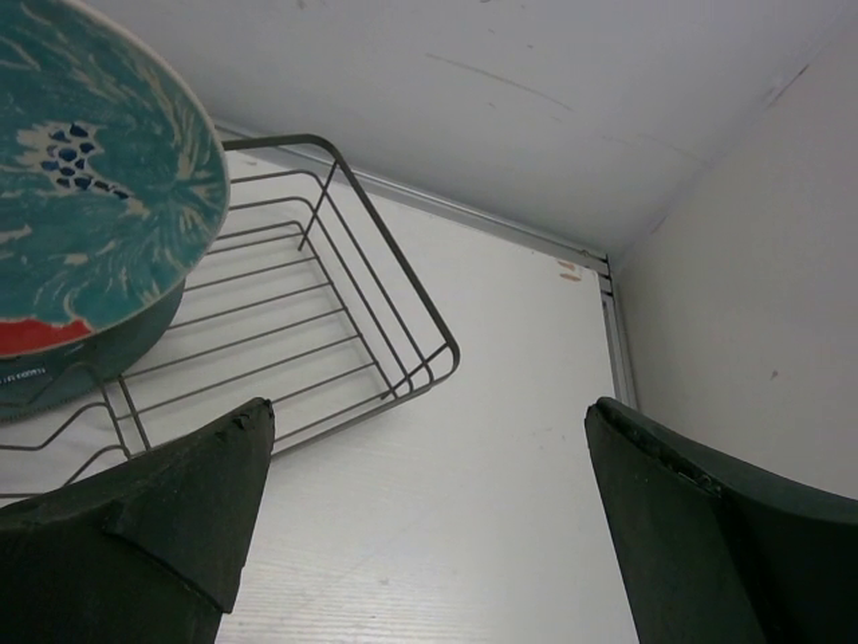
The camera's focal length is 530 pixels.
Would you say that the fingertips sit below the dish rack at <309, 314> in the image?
Yes

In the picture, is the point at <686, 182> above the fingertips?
Yes

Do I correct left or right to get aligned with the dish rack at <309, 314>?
Left

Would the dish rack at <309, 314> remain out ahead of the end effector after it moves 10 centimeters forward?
Yes

